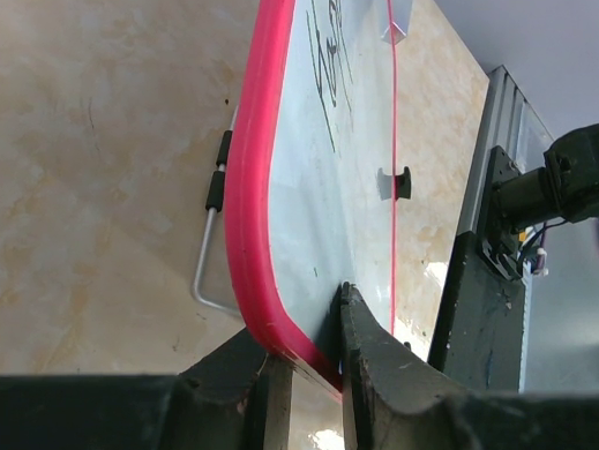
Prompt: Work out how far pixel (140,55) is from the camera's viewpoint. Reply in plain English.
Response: The distance between the lens and pixel (140,55) is 11 inches.

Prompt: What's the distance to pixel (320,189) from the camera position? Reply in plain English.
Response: The photo places pixel (320,189) at a depth of 5 inches.

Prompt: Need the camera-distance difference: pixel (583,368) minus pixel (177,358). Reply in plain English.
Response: Relative to the camera, pixel (583,368) is deeper than pixel (177,358) by 13 inches.

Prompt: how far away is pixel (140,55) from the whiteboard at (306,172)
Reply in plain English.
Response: The estimated distance from pixel (140,55) to the whiteboard at (306,172) is 9 inches.

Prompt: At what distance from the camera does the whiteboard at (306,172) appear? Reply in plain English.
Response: The whiteboard at (306,172) lies at roughly 4 inches from the camera.

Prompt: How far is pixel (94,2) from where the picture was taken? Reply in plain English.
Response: The depth of pixel (94,2) is 11 inches.

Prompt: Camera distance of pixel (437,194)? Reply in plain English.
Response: Along the camera's viewing axis, pixel (437,194) is 19 inches out.

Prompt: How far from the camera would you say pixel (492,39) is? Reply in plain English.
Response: The z-distance from the camera to pixel (492,39) is 28 inches.

